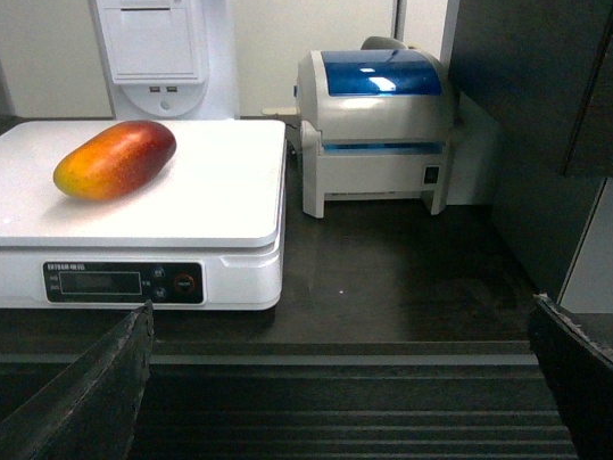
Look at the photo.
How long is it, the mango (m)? 0.112 meters
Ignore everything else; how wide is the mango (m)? 0.057 meters
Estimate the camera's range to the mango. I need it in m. 0.398 meters
